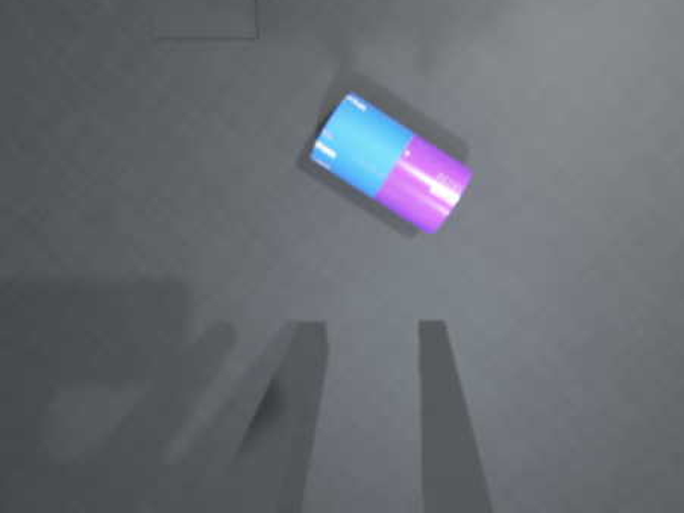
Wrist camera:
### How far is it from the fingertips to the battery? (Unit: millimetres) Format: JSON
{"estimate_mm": 98}

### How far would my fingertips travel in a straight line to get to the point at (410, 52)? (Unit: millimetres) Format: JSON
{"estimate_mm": 148}

